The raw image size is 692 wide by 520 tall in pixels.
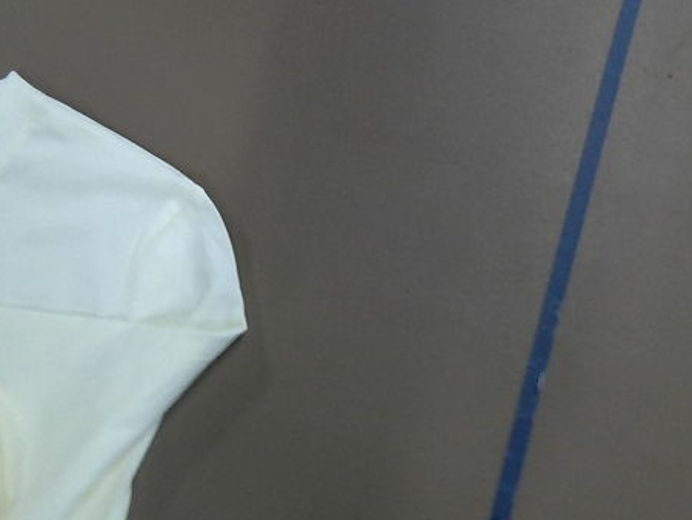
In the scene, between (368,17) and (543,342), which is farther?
(368,17)

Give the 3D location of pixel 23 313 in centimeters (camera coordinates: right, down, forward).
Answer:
(-17.4, 2.9, 39.3)

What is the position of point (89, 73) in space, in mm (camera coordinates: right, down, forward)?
(-149, -109, 426)

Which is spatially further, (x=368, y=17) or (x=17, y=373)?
(x=368, y=17)

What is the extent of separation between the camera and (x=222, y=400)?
37.4cm

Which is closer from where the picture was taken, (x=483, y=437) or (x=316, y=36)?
(x=483, y=437)

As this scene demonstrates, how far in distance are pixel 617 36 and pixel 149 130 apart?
0.273m

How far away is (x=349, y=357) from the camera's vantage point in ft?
1.228

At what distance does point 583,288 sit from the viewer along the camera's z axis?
37.3 cm

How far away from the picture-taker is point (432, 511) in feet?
1.155

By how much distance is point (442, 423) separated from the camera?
36.2cm

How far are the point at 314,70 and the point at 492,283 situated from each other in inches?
6.32

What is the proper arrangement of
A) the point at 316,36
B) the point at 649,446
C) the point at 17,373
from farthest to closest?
1. the point at 316,36
2. the point at 17,373
3. the point at 649,446

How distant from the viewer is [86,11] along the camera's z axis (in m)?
0.436

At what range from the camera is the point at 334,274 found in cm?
38.6

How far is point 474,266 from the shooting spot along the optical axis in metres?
0.380

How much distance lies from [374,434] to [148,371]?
4.70 inches

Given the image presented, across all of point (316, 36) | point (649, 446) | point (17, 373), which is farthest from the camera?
point (316, 36)

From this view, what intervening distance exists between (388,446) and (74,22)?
30.9 cm

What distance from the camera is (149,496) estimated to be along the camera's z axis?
36.5 centimetres

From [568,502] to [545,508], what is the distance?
1.2cm

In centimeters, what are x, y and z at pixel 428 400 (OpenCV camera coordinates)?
(4.3, 7.3, 36.5)

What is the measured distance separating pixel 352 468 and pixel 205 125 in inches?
8.19
